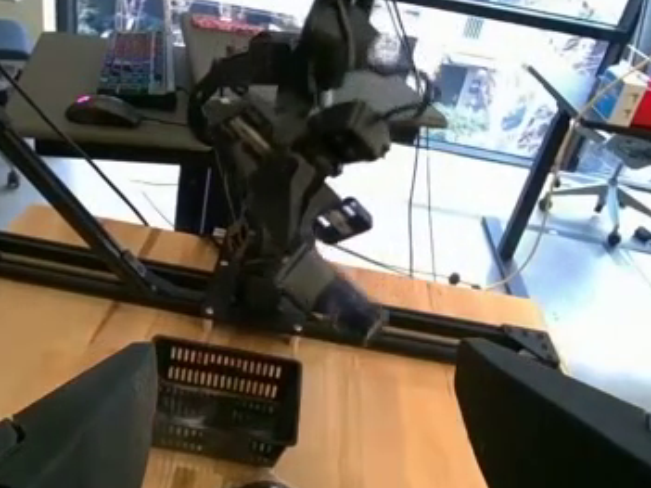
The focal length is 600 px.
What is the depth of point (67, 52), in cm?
129.9
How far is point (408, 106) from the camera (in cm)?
55.3
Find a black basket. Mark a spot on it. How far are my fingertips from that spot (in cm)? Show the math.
Where the fingertips would meet: pixel (318, 360), depth ≈ 10.9 cm
Black basket: pixel (230, 390), depth ≈ 62.1 cm
Forward = object depth - fingertip depth = 62.1 - 10.9 = 51.2 cm
Right of the fingertips ≈ -4.1 cm
Down from the fingertips ≈ 11.9 cm
Distance = sqrt(forward^2 + right^2 + down^2) = sqrt(51.2^2 + (-4.1)^2 + 11.9^2) = 52.7 cm
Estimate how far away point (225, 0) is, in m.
3.314
